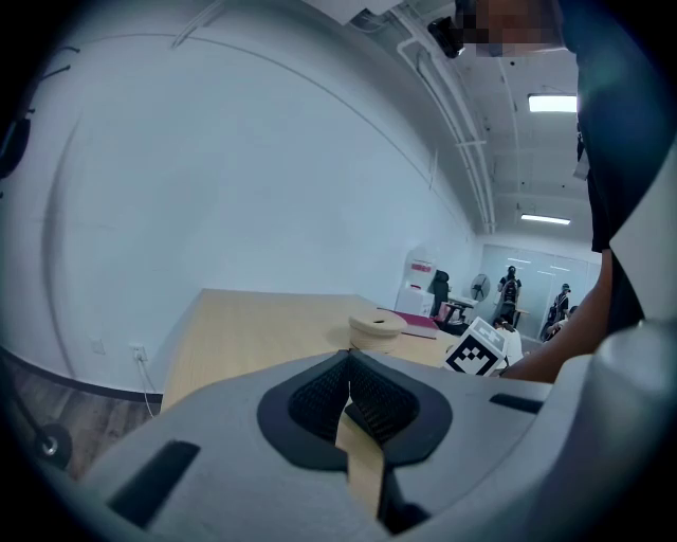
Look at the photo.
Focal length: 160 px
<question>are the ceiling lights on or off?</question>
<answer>switched on</answer>
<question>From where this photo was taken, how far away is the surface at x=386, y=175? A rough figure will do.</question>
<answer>1.2 m.</answer>
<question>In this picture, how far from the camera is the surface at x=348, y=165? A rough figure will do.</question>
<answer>1.0 m.</answer>
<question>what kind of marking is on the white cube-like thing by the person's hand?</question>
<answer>a black and white square marker pattern</answer>
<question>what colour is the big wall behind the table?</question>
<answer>the wall is white, with a slightly bluish tint.</answer>
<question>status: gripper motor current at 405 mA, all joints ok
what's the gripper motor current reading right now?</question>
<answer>the gripper motor current is 405 mA.</answer>
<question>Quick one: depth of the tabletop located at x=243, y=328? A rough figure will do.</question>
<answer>0.4 m.</answer>
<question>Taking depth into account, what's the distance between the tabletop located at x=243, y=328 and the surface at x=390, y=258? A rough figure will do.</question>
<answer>1.3 m.</answer>
